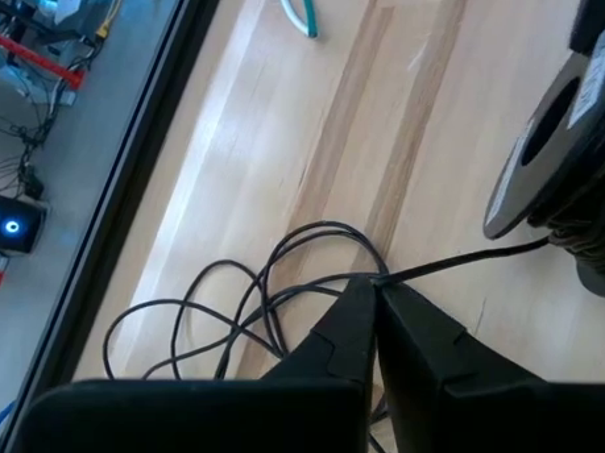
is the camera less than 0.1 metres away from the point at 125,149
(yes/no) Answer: no
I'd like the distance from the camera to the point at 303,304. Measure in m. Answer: 0.196 metres
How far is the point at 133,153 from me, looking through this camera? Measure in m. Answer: 0.297 metres
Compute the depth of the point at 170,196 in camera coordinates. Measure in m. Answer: 0.283 metres
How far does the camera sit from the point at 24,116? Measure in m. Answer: 2.824 metres
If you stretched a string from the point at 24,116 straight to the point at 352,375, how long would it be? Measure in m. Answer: 3.366 metres
